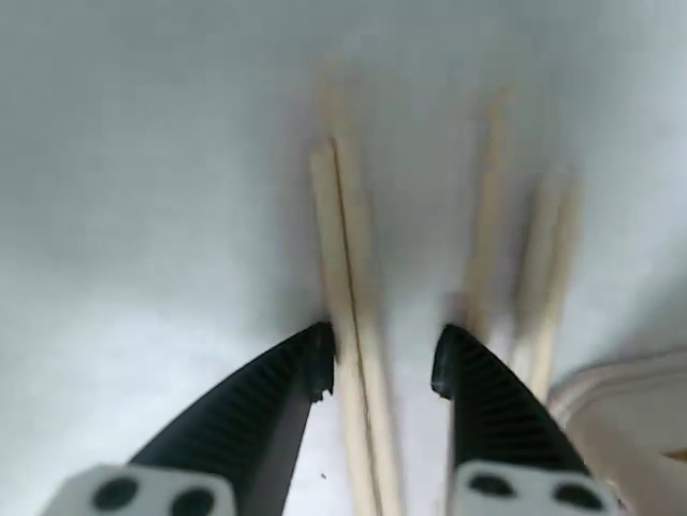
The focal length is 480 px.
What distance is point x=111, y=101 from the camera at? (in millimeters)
About 101 mm.
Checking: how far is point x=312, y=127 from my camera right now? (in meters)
0.106 m from the camera.
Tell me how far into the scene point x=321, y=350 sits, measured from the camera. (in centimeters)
11.6 cm.
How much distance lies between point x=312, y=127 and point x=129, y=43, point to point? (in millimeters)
approx 40 mm
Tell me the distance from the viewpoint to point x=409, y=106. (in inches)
Estimated at 4.2 in.
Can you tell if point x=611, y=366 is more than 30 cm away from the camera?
No.
